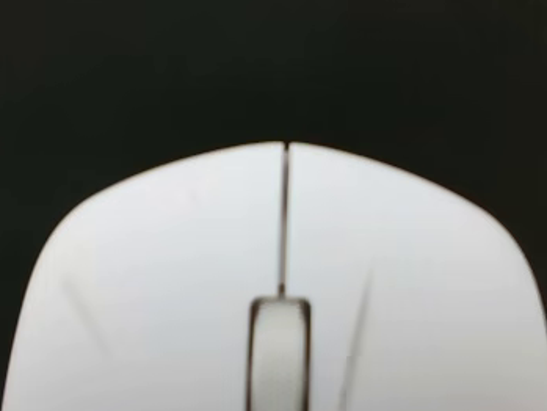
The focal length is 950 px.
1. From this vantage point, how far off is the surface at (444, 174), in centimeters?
13.1 cm.
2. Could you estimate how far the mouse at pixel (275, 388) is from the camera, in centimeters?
9.1 cm.
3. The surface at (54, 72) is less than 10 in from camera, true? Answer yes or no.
Yes.
